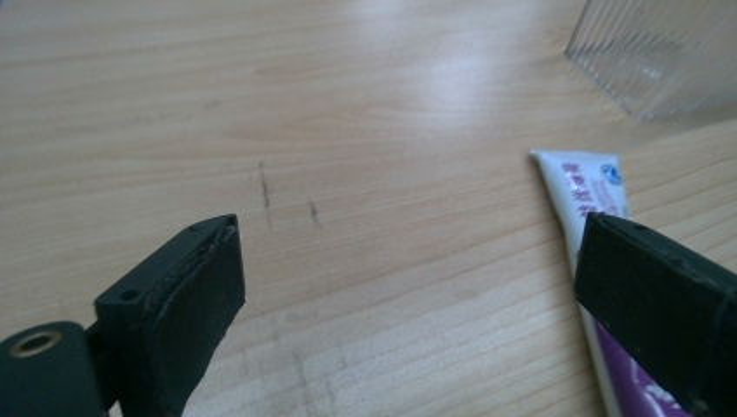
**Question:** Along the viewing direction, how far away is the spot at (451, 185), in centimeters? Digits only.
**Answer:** 19.7

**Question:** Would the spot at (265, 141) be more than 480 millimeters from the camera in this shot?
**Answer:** no

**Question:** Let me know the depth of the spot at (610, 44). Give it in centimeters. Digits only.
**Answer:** 24.2

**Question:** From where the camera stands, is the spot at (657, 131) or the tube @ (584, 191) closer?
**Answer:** tube @ (584, 191)

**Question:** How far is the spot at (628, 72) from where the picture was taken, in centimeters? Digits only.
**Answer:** 23.5

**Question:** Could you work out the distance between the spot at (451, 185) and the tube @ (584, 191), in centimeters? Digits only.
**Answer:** 6.2

